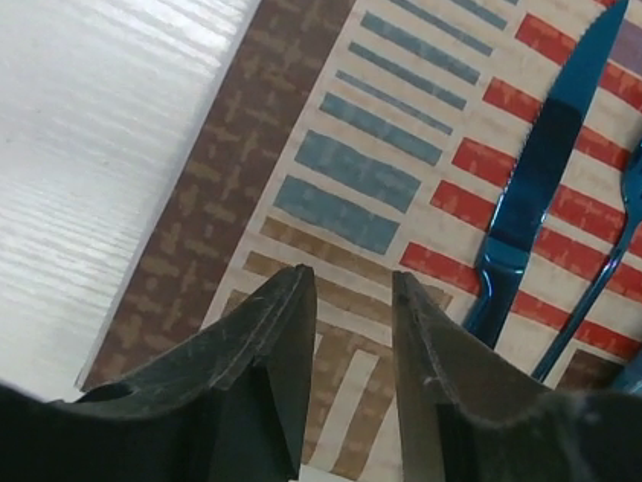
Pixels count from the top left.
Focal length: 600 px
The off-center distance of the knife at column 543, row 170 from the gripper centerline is 7.1 cm right.
